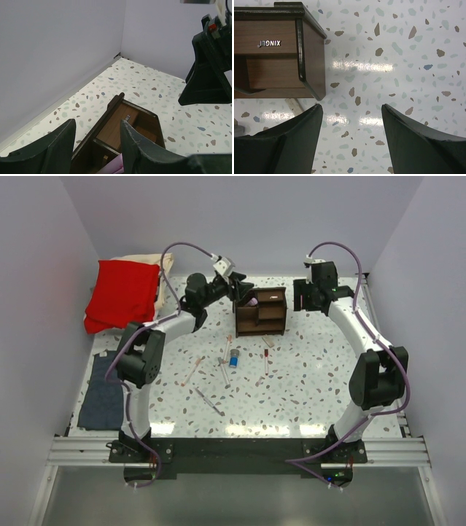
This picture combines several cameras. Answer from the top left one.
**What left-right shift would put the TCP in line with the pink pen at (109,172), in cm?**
Right by 1.3 centimeters

